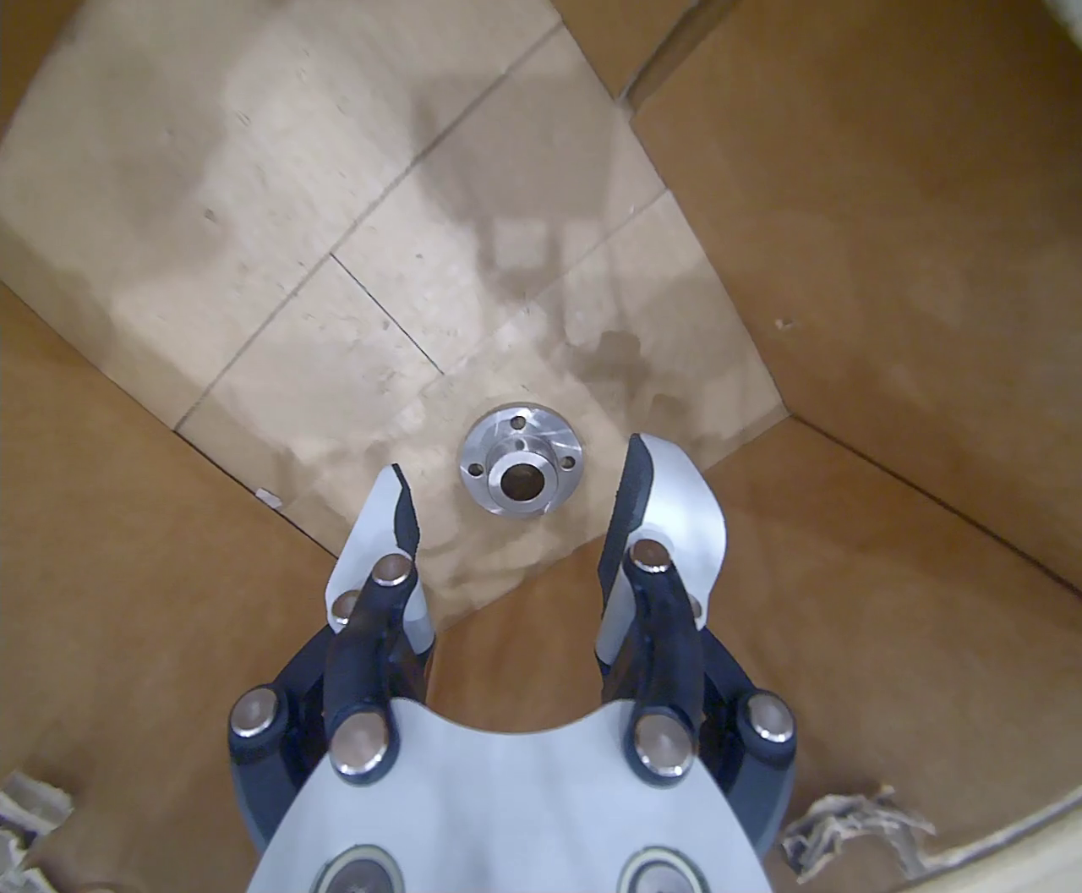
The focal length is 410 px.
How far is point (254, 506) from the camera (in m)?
0.196
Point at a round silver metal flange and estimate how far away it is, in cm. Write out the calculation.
Location: (516, 473)
Endpoints: (460, 460), (582, 460)
Size in the image = 582 − 460 = 122 px
Physical size ≈ 5.8 cm
Depth = focal length × physical size ÷ size in the image = 410 × 5.8 ÷ 122 = 19.5 cm
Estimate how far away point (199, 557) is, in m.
0.164
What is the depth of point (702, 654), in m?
0.068
